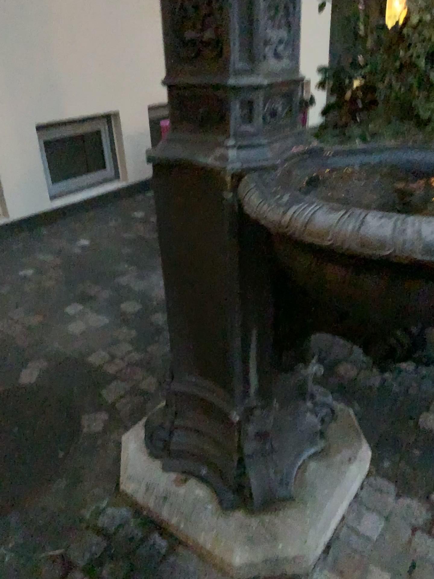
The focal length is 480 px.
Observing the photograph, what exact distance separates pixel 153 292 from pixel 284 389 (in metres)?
1.26

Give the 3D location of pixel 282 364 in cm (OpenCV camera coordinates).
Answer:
(18, 22, 129)

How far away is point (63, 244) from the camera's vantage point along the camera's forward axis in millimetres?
3088

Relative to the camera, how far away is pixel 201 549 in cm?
128

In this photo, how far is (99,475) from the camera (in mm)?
1542

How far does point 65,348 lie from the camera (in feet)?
7.03

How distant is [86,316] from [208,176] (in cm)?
149

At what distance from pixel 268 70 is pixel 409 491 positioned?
1.30m

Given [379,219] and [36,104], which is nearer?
[379,219]

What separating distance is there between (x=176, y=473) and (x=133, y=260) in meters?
1.67

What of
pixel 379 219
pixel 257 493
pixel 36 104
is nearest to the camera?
pixel 379 219

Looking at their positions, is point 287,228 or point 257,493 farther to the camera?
point 257,493

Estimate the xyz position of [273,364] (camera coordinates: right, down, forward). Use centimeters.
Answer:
(15, 22, 127)

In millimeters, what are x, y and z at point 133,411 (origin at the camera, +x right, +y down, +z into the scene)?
(-307, 476, 1777)

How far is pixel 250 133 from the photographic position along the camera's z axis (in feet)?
3.34

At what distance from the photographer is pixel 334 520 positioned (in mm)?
1350

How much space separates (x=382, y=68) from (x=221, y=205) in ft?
6.64

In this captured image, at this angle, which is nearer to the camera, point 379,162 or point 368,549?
point 379,162

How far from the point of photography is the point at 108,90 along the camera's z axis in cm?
366

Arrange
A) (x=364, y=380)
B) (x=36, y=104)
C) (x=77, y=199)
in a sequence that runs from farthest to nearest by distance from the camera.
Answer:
(x=77, y=199) → (x=36, y=104) → (x=364, y=380)

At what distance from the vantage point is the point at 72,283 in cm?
269

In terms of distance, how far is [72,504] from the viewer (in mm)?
1451

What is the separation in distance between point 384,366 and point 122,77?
132 inches
